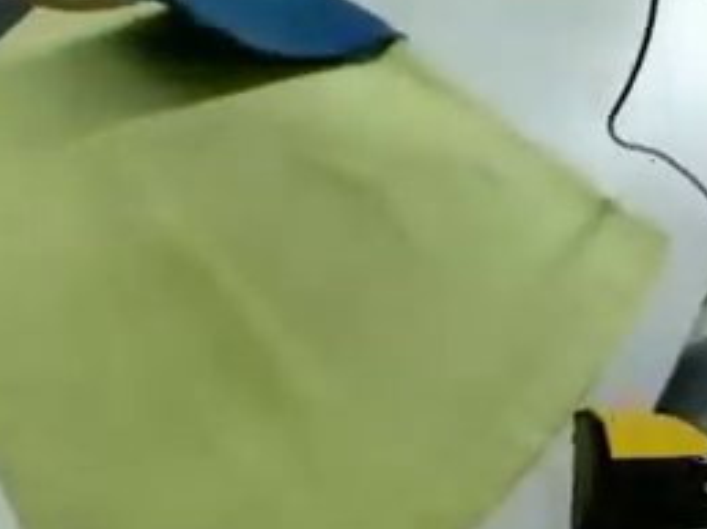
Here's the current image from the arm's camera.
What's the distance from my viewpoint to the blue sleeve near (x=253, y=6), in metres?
About 0.401 metres
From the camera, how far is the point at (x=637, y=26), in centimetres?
About 72.2 centimetres
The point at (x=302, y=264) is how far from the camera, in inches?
About 10.0 inches
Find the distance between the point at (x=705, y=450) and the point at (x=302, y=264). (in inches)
About 7.4 inches
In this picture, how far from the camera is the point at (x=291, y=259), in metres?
About 0.255 metres
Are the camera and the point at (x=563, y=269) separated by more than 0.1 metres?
Yes
